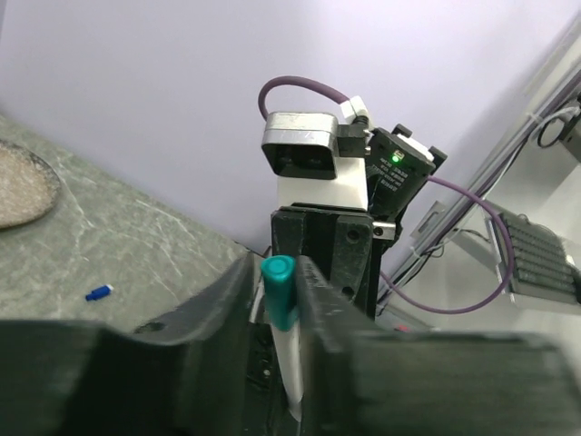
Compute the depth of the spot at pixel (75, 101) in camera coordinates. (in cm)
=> 76.9 centimeters
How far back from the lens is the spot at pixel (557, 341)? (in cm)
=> 102.2 centimeters
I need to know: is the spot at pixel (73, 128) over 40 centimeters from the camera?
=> yes
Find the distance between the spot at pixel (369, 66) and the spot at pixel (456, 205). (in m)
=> 0.346 meters
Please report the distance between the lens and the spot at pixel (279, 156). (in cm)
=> 21.3 centimeters
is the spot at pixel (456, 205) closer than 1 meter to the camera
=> yes
